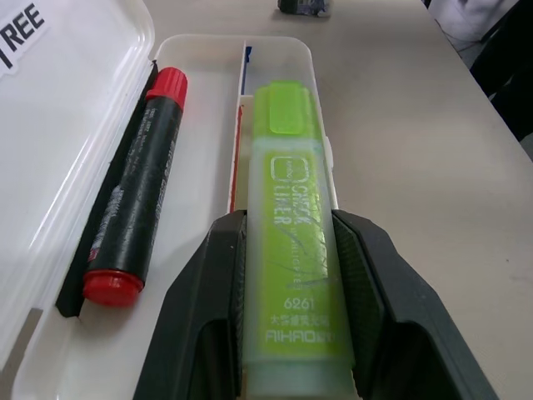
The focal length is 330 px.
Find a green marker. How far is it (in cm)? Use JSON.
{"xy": [298, 353], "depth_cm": 6.9}
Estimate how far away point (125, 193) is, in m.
0.11
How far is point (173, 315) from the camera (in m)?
0.06
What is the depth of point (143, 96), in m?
0.14
